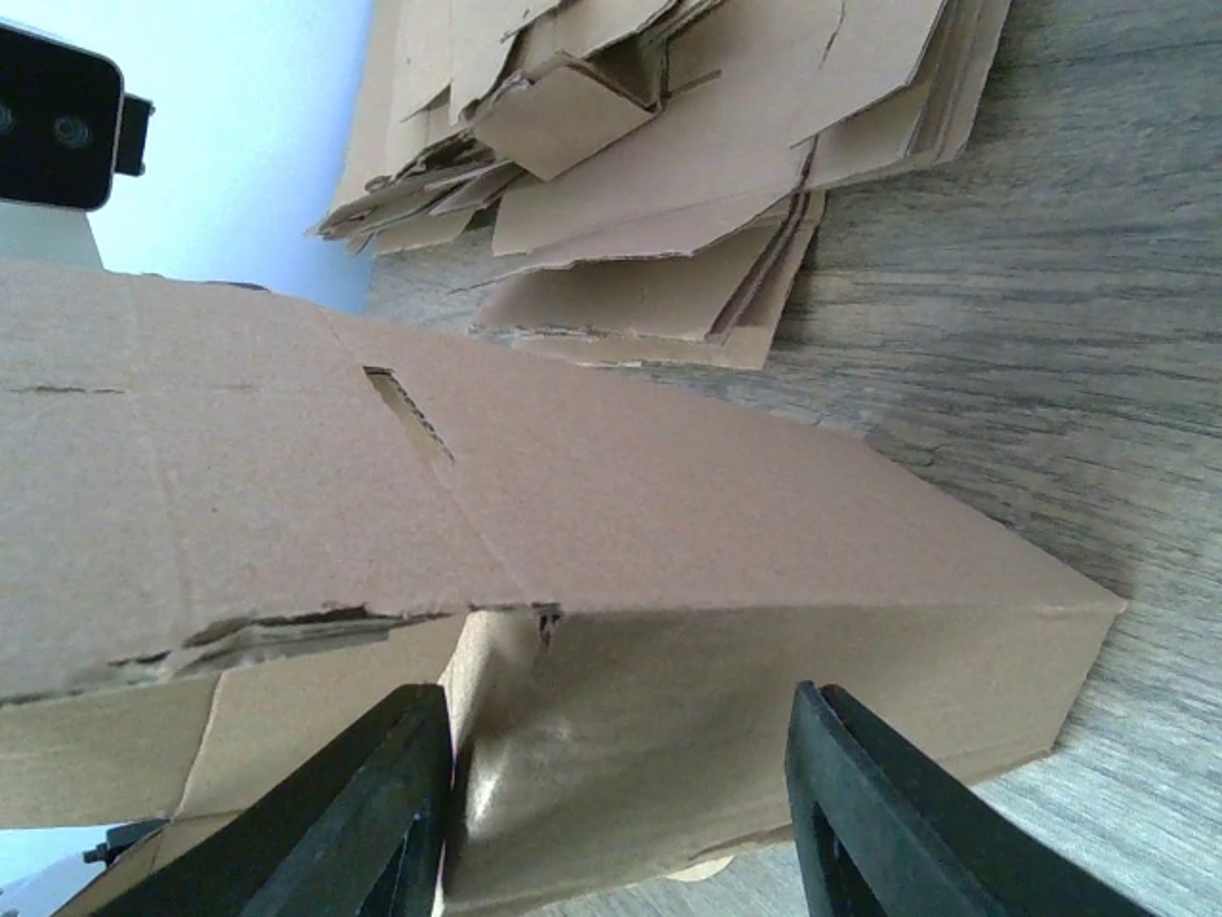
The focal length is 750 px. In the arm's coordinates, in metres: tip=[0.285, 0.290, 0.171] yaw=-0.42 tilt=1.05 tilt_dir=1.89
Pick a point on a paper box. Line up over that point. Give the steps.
Paper box: at (281, 511)
Going straight down, the gripper lands at: (619, 727)
Error right in the picture: about -0.001 m
Error up in the picture: about 0.022 m
Picture right, in the arm's axes = (cos(yaw), sin(yaw)) = (cos(-0.42), sin(-0.42)) = (0.913, -0.408)
Picture up, in the arm's axes = (-sin(yaw), cos(yaw)) = (0.408, 0.913)
Move = error right * picture right + error up * picture up = -0.001 * (0.913, -0.408) + 0.022 * (0.408, 0.913) = (0.008, 0.020) m
Target = tip + move = (0.285, 0.290) + (0.008, 0.020) = (0.293, 0.310) m
Distance to move = sqrt(0.008^2 + 0.020^2) = 0.022 m
Lined up before moving (within 0.02 m)? 0.022 >= 0.02, so no
